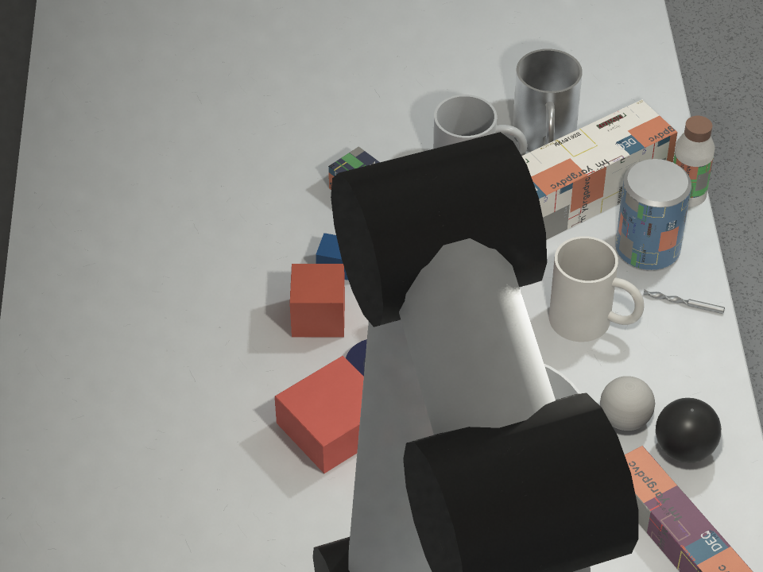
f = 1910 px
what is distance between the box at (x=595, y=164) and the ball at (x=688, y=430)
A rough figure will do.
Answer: Approx. 0.4 m
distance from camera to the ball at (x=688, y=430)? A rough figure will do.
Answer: Approx. 1.9 m
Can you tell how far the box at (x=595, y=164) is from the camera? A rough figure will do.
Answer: Approx. 2.1 m
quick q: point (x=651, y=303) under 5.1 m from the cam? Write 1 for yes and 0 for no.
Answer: 1
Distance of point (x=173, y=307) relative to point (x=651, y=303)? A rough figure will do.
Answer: Approx. 0.5 m
